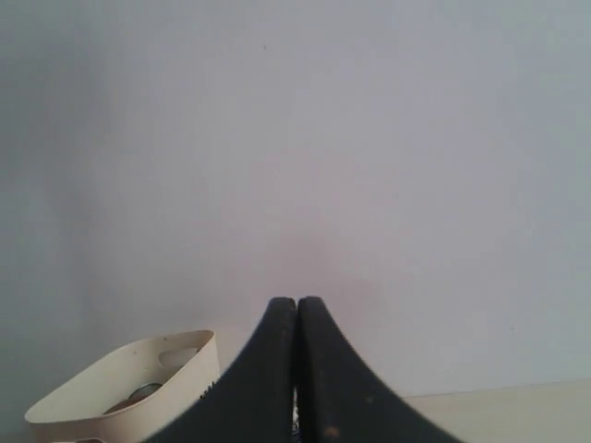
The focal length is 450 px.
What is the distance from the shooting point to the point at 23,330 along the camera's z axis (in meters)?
0.796

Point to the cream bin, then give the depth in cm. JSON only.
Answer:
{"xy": [121, 374], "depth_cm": 71.3}

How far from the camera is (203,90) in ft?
2.147

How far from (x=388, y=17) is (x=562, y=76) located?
219 mm

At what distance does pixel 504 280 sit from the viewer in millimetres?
597

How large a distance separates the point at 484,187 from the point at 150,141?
18.75 inches

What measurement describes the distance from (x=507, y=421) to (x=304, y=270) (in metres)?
0.310

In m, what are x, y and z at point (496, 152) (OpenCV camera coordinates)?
(0.255, -0.064, 0.577)

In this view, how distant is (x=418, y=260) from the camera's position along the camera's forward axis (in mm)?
620

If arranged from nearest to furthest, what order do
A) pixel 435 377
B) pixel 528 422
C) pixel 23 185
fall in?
1. pixel 528 422
2. pixel 435 377
3. pixel 23 185

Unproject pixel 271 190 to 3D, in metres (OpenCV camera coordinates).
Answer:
(-0.033, -0.019, 0.654)

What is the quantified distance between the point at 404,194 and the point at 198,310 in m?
0.364

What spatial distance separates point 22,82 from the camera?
72.2 cm

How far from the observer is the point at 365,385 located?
77 millimetres

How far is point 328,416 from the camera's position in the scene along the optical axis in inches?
2.65

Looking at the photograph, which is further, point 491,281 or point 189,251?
point 189,251

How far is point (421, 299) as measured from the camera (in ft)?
2.054

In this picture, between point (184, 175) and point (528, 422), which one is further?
point (184, 175)
